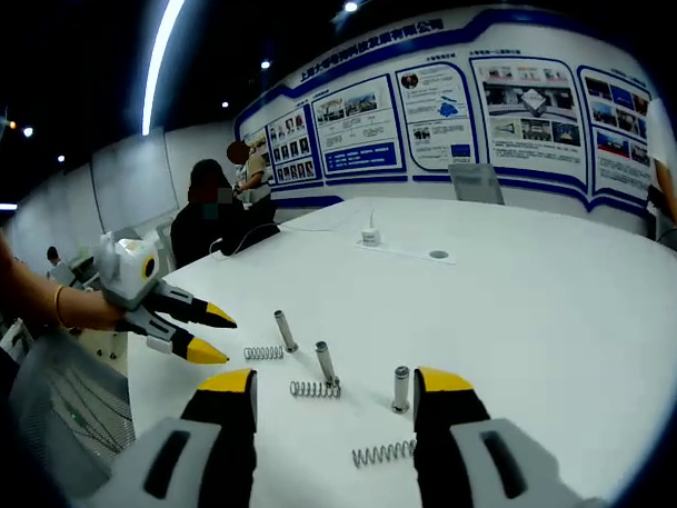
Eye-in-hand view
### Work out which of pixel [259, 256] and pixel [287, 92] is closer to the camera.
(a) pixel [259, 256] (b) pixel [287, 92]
a

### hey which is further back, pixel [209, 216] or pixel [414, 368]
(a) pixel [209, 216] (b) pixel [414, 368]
a

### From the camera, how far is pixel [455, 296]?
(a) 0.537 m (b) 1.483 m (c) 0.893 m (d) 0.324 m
d

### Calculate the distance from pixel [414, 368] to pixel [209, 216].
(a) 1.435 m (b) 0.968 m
b

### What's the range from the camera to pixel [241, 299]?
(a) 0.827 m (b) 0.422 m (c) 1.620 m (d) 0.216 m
b

